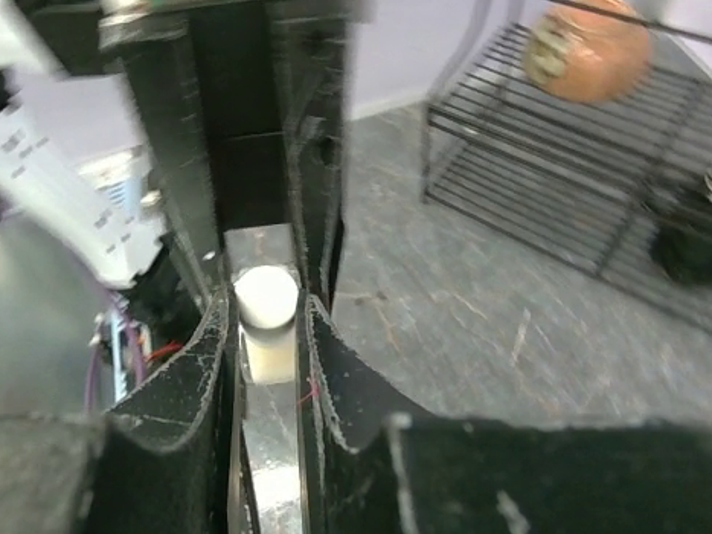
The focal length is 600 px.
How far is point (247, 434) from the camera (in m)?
0.632
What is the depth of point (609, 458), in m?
0.034
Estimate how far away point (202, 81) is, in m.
0.188
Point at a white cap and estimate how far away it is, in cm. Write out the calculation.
Position in the image: (267, 289)
Opposite edges: (266, 266), (266, 328)
Size in the image = 328 - 266 = 62 px
Physical size: about 1.6 cm
Distance = focal length * physical size / size in the image = 600 * 1.6 / 62 = 15.5 cm
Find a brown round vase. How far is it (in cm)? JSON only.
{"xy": [584, 55], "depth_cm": 59.8}
